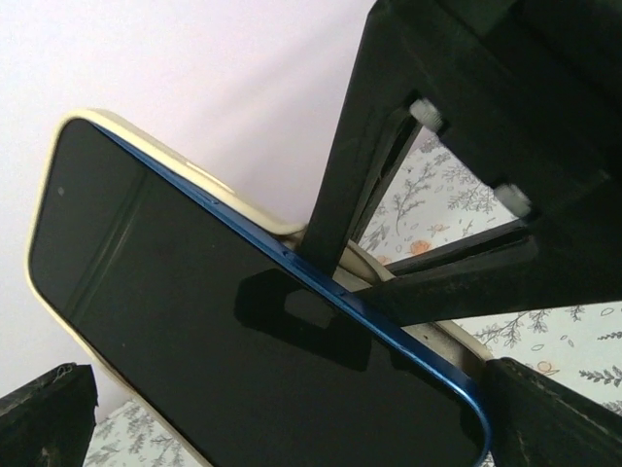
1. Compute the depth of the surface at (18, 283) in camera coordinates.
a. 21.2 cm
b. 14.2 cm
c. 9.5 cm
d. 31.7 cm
d
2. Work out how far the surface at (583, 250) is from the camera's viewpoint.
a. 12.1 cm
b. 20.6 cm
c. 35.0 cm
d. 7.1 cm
d
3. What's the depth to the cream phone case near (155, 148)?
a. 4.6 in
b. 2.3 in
a
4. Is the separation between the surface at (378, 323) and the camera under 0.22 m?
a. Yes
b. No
a
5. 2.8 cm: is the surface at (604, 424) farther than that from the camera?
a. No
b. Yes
b
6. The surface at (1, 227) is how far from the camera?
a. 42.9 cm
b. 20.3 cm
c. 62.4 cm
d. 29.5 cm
d
